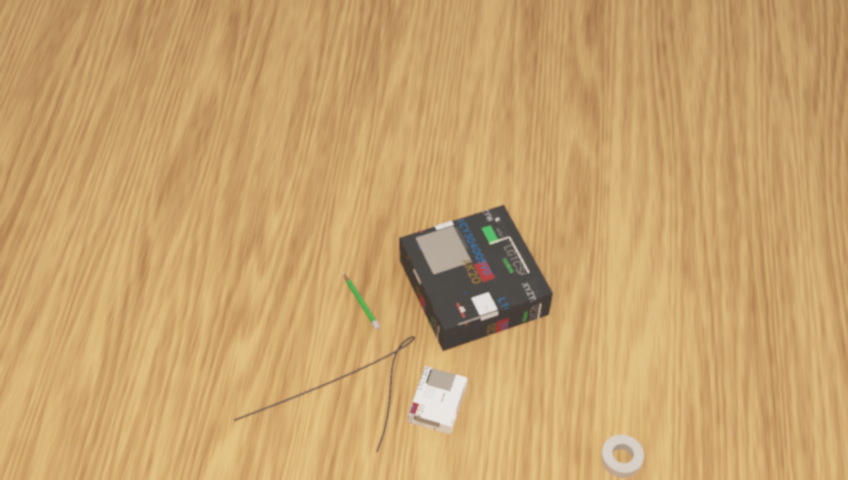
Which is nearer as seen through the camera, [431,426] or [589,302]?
[431,426]

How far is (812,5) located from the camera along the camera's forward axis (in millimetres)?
2373

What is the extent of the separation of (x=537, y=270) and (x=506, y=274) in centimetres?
5.0

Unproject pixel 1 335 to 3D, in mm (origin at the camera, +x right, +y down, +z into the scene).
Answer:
(-669, 151, 1907)

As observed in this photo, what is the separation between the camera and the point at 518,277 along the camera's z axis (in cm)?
190.5

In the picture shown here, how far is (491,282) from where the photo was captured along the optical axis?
1899 millimetres

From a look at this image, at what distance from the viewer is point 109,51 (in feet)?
7.464

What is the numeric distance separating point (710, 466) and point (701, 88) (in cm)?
76.9

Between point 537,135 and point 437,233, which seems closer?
point 437,233

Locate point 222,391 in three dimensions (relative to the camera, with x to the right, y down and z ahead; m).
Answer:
(-0.310, 0.233, 1.854)

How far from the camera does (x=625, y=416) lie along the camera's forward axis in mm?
1837

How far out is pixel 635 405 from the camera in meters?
1.849

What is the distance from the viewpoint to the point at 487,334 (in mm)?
1912

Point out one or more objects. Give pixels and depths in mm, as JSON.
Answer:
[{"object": "box", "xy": [474, 277], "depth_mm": 1904}]

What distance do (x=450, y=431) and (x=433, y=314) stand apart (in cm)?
18.8

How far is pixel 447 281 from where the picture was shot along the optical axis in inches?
74.75

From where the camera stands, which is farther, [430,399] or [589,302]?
[589,302]

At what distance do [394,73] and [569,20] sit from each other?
367 millimetres
